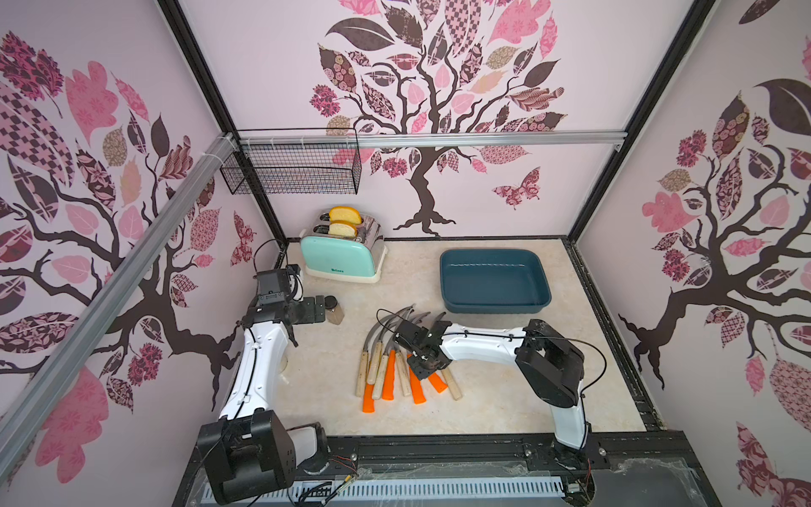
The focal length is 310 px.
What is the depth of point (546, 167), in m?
1.065
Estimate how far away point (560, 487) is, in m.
0.718
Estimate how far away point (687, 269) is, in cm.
76.2
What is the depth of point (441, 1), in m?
0.708
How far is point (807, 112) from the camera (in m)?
0.531
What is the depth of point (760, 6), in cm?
60.2
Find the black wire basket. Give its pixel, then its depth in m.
(253, 170), 0.994 m
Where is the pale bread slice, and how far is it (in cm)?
(337, 228), 100.4 cm
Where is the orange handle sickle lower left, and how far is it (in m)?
(368, 399), 0.835 m
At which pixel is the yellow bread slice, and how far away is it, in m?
(346, 214), 1.027 m
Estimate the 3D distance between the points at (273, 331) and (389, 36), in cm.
74.2
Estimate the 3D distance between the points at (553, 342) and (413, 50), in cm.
76.5
